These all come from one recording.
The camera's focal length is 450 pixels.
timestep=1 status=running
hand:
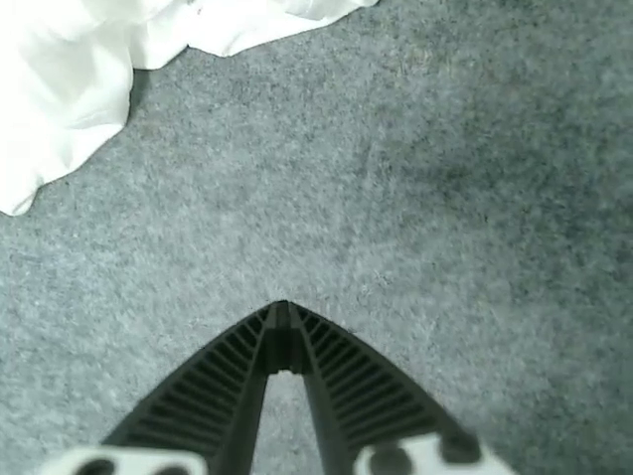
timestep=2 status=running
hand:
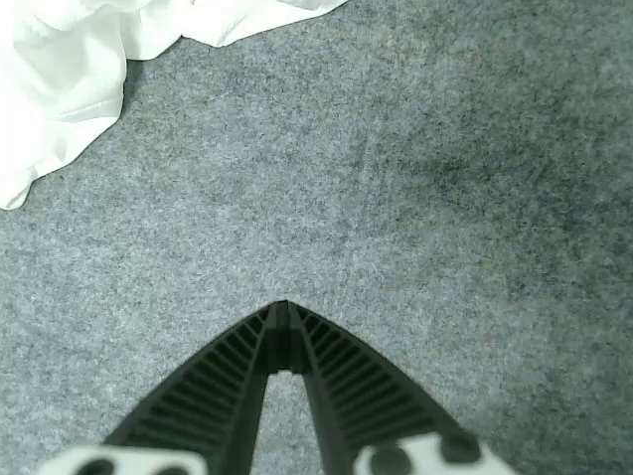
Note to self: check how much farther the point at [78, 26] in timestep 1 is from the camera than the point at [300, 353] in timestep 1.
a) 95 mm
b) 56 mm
b) 56 mm

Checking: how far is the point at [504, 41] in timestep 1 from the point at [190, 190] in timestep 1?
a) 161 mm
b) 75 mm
a) 161 mm

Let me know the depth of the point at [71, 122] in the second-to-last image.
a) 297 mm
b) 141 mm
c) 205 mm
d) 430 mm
c) 205 mm

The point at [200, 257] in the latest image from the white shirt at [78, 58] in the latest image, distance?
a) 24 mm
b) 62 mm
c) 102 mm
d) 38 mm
c) 102 mm

